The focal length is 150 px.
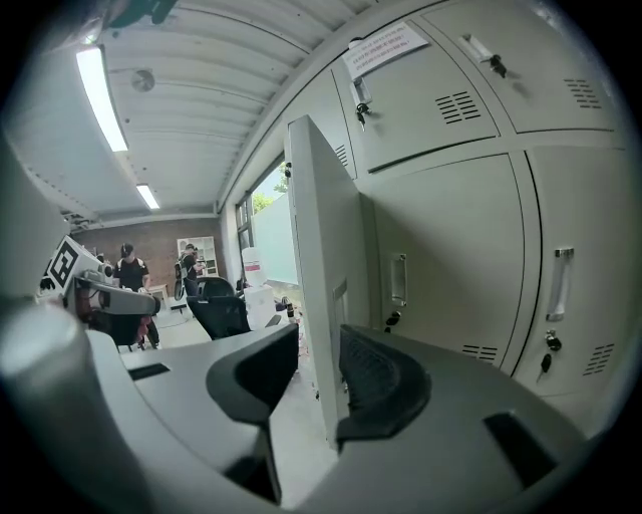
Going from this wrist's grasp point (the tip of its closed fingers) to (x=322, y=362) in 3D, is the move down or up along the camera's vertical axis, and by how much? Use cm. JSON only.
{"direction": "down", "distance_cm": 4.5}

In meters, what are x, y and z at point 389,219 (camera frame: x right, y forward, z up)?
(0.141, 0.283, 0.068)

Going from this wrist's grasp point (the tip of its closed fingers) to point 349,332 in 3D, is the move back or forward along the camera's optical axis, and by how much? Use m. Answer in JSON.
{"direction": "back", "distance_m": 0.020}

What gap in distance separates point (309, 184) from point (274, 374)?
12.8 cm

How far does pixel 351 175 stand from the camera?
0.332 meters

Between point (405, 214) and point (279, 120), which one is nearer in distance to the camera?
point (405, 214)

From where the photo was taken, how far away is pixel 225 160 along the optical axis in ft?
7.071

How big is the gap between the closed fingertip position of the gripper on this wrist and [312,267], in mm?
43

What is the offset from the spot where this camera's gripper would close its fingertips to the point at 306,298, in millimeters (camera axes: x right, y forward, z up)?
(-3, 12, 16)

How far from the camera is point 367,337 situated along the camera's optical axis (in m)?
0.077

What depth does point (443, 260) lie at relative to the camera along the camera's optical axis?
0.714 ft

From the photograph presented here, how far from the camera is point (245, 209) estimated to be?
3319mm

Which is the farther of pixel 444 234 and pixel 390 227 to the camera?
pixel 390 227

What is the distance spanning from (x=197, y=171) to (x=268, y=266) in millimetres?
2295

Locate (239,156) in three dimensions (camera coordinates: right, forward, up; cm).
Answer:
(-129.7, 204.4, 157.5)

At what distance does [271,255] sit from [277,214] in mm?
736

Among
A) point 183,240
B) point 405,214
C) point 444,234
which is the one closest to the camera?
point 444,234

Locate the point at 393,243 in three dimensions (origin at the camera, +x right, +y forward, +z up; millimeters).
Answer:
(148, 284, 20)

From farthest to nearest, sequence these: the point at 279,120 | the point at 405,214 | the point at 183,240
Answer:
the point at 183,240 → the point at 279,120 → the point at 405,214

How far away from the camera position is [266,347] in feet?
0.224

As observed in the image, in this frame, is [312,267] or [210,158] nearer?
[312,267]

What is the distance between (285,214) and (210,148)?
161.8 cm

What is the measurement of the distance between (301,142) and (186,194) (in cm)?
443.8

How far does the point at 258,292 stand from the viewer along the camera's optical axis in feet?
5.328

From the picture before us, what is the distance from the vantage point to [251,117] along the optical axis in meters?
1.425

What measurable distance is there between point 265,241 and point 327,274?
2735 millimetres

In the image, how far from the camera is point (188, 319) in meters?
2.699
